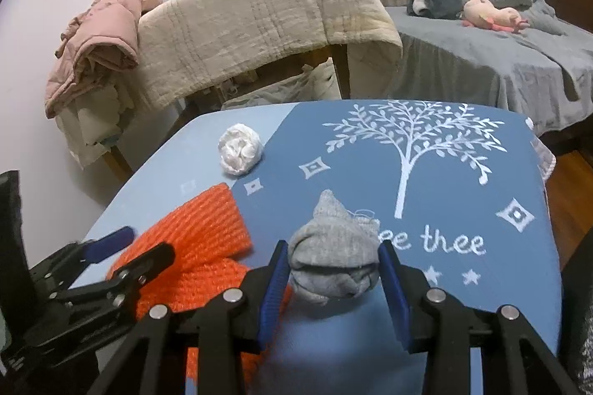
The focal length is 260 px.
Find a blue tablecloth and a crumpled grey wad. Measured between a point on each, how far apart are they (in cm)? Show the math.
Blue tablecloth: at (459, 212), depth ≈ 17.8 cm
Crumpled grey wad: at (334, 262), depth ≈ 11.1 cm
Offset in the image plane ≈ 9.6 cm
Depth offset = 17.8 − 11.1 = 6.7 cm
Distance = √(offset in the image plane² + depth offset²) = √(9.6² + 6.7²) = 11.7 cm
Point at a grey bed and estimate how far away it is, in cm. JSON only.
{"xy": [501, 54], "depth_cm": 56.8}
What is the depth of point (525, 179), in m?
0.18
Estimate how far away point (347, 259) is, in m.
0.11
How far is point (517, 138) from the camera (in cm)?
22.6
